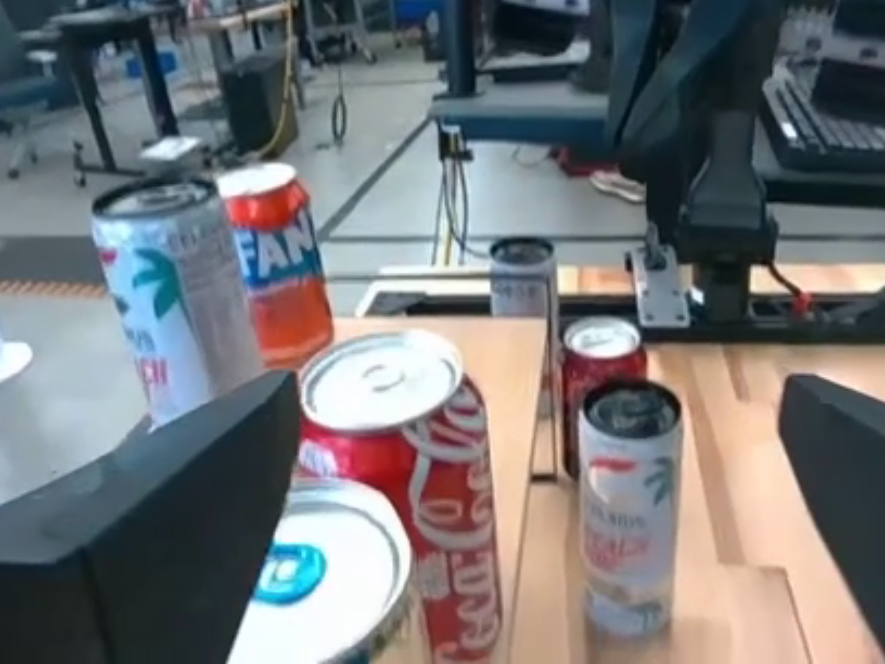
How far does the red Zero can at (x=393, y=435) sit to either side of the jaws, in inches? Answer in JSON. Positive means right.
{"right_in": -1.4}
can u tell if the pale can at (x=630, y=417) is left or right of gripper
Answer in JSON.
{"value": "right"}
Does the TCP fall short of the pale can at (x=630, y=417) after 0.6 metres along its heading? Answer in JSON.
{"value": false}
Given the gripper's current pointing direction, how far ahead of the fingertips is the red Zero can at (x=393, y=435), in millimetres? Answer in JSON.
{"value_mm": 80}
